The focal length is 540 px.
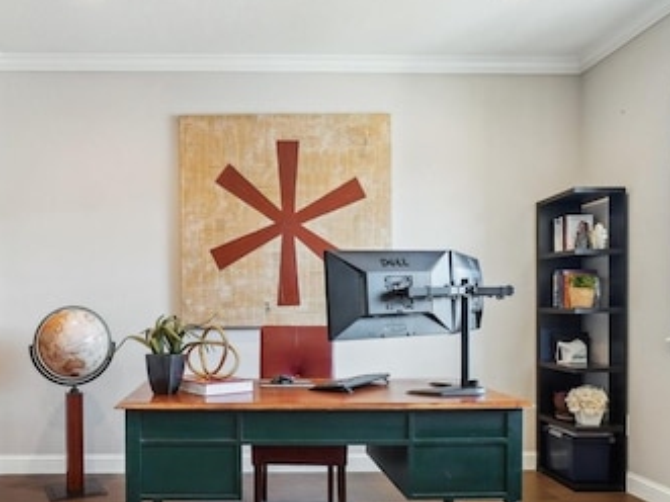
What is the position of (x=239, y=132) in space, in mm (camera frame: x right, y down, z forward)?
(-664, -771, 3656)

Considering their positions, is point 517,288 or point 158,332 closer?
point 158,332

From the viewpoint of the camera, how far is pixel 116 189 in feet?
11.5

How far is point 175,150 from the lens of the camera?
3614 millimetres

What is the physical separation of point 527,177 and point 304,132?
5.09ft

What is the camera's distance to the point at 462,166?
3935 mm

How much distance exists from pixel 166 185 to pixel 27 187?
932 millimetres

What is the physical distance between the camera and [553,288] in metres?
3.77

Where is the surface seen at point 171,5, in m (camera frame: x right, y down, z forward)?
(-0.93, -1.34, 3.05)

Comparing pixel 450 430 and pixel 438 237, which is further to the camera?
pixel 438 237

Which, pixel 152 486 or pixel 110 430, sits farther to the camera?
pixel 110 430

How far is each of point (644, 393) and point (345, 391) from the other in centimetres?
214

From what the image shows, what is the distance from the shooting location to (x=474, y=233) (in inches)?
153

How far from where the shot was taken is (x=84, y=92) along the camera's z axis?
3545 millimetres

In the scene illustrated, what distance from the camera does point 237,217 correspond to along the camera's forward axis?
141 inches

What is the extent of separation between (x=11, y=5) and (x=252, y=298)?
216cm

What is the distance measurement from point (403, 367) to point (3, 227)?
2868 millimetres

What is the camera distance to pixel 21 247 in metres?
3.36

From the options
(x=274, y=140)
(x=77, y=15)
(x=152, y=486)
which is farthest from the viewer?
(x=274, y=140)

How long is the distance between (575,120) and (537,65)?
45 cm

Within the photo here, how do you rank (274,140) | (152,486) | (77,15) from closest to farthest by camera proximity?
1. (152,486)
2. (77,15)
3. (274,140)

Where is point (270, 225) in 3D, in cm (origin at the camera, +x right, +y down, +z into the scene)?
(-46, -15, 361)

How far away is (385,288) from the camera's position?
6.65 ft
